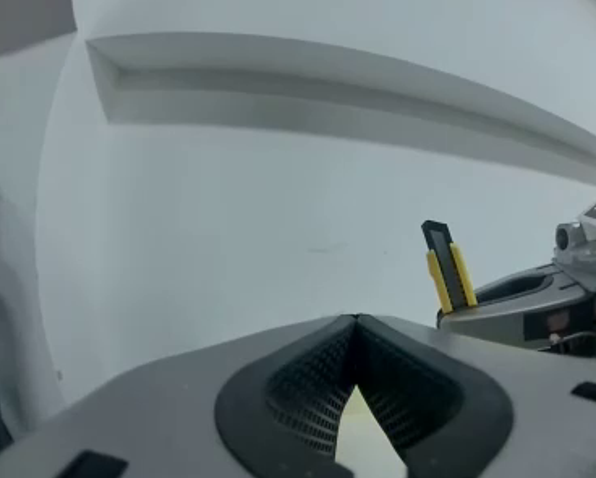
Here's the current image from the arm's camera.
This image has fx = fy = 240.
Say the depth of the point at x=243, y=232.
In this image, the depth of the point at x=243, y=232 is roughly 59.0 cm.
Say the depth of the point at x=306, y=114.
In this image, the depth of the point at x=306, y=114 is roughly 54.7 cm.
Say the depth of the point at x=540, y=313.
In this image, the depth of the point at x=540, y=313 is roughly 10.3 cm.
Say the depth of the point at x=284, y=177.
In this image, the depth of the point at x=284, y=177 is roughly 57.2 cm.
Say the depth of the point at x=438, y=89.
In this image, the depth of the point at x=438, y=89 is roughly 46.6 cm.
